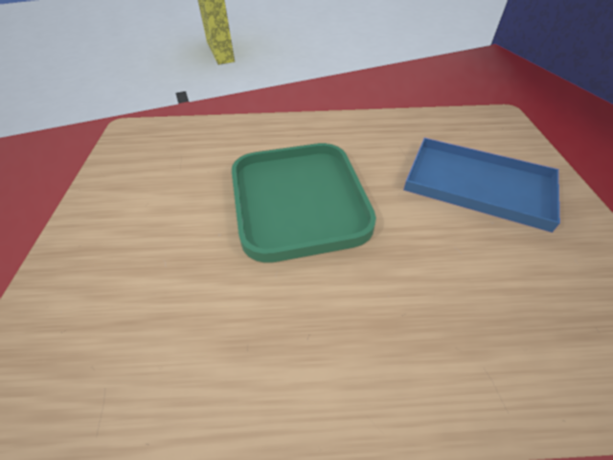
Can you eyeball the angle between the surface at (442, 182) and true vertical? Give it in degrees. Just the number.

90

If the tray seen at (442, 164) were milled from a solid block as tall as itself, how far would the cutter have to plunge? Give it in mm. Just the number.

13

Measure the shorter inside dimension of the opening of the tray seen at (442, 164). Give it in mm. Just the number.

91

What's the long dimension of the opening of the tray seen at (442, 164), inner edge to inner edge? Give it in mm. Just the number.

153

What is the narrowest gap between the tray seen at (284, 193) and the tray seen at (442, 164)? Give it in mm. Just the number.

51

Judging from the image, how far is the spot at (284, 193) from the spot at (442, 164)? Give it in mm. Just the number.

203

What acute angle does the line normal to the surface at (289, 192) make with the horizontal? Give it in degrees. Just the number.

90

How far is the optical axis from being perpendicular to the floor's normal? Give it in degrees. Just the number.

49

